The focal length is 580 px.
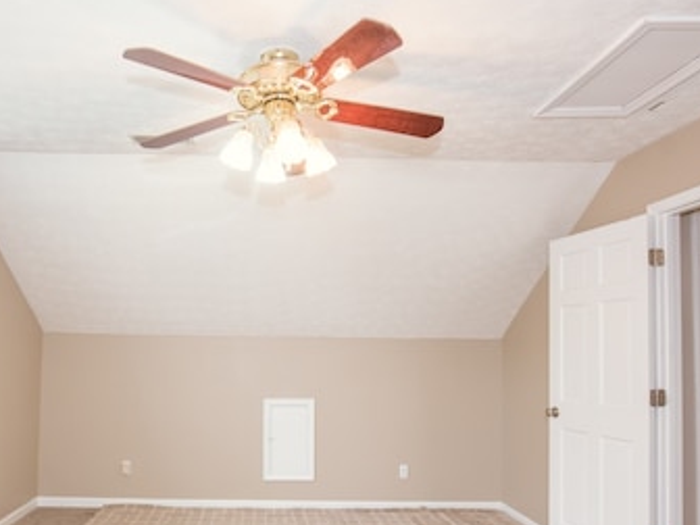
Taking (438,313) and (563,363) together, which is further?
(438,313)

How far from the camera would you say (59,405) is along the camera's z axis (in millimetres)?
4463

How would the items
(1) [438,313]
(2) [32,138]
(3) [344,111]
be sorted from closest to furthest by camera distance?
(3) [344,111] → (2) [32,138] → (1) [438,313]

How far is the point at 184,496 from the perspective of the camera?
449 cm

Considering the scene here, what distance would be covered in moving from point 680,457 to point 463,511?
1.96 meters

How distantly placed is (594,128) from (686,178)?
0.51 metres

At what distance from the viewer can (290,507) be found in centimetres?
459

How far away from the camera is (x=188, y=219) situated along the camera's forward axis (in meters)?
3.88

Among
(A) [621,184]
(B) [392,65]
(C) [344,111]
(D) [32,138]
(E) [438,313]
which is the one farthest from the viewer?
(E) [438,313]

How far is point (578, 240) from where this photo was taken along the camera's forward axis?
3862mm

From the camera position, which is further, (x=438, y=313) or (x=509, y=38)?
(x=438, y=313)

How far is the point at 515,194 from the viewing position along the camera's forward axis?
13.2 ft

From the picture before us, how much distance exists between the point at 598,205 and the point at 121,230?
123 inches

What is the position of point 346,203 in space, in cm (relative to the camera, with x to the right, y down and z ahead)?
(-5, -37, 393)

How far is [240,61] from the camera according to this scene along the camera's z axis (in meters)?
2.34

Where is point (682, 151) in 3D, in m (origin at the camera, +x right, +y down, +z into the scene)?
(1.64, -0.53, 3.34)

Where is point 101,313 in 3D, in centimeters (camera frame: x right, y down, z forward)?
(-203, 41, 446)

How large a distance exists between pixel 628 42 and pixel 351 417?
10.9 feet

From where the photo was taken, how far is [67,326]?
452cm

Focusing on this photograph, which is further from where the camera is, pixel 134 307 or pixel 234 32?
pixel 134 307

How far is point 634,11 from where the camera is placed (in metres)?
2.26

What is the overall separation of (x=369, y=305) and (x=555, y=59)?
2510mm

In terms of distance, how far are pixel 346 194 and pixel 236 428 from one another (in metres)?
2.17
